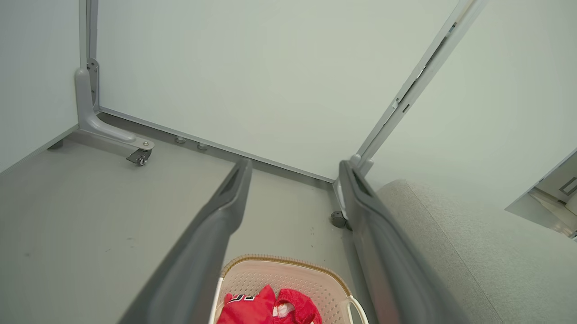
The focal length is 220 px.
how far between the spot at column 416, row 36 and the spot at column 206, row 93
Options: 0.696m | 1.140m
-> 0.696m
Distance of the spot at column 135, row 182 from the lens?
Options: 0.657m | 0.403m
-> 0.657m
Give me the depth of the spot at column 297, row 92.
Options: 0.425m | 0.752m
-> 0.752m
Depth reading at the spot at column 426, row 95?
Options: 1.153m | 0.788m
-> 0.788m
